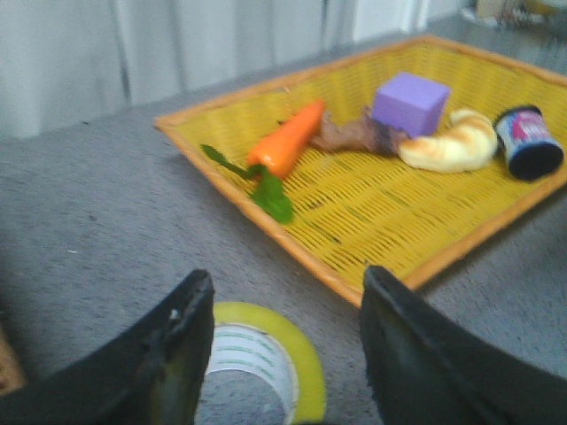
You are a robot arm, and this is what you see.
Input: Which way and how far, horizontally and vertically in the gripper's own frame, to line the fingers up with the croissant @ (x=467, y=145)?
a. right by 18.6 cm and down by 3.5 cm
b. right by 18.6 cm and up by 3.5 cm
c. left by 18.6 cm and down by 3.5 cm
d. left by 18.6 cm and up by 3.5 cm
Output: a
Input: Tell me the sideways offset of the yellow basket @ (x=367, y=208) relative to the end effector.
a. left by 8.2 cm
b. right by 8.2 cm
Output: b
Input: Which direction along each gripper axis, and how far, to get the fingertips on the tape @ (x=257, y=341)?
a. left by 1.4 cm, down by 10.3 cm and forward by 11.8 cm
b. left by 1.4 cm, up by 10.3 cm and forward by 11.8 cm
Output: a
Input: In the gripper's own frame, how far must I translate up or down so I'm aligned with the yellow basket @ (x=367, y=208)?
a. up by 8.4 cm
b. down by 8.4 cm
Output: b
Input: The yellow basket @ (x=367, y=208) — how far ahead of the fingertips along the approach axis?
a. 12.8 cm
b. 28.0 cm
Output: b
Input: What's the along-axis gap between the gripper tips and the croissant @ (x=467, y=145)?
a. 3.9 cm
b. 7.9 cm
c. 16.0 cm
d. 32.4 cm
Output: d
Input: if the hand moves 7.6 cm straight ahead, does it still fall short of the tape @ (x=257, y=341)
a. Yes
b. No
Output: a
